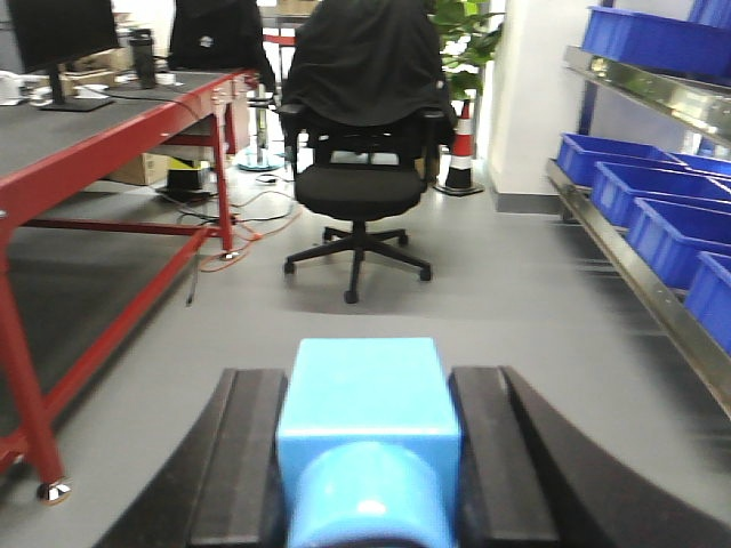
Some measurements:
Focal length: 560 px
- Quick one: point <152, 177> or point <639, 433>, which is farther out from the camera?
- point <152, 177>
- how much farther is point <664, 409> compared to point <312, 499>
- ~5.2 feet
- Depth to point <154, 357>, please.
- ~6.1 feet
